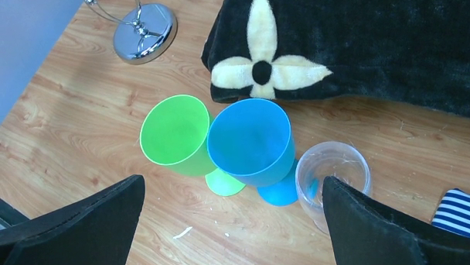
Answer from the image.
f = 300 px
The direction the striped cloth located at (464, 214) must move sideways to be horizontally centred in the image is left.
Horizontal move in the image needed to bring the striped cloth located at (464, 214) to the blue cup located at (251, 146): left.
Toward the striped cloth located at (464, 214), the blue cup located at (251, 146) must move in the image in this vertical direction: down.
